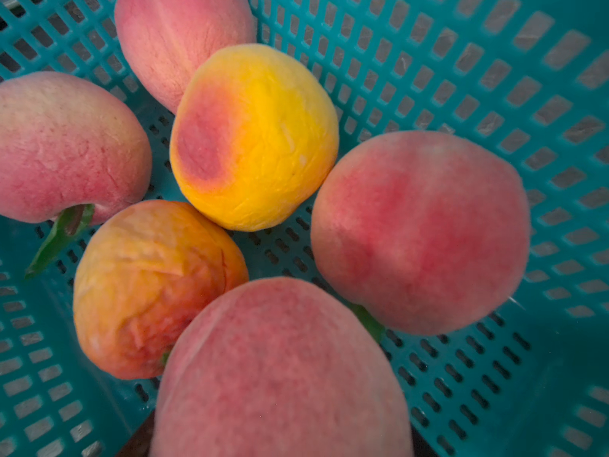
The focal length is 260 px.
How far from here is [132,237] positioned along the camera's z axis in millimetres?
86

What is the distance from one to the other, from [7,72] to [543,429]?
30.7cm

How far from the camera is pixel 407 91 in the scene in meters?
0.122

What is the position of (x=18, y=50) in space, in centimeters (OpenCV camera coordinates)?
(-15.9, -9.3, 12.3)

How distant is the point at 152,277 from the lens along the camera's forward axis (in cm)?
8.3

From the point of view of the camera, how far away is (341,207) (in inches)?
3.62

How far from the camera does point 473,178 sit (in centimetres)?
8.7

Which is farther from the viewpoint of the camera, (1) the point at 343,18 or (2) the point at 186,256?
(1) the point at 343,18

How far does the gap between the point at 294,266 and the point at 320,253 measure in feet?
0.165

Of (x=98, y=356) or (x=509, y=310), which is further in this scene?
(x=509, y=310)

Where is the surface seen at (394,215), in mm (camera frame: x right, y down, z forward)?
(29, -4, 87)

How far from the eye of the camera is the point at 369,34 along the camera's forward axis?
0.122 m

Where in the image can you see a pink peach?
(281, 376)

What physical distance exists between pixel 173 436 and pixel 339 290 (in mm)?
76

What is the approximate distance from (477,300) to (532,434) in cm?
9.0

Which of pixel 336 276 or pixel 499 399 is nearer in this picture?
pixel 336 276

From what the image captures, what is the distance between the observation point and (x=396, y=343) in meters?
0.146

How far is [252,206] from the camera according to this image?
100mm
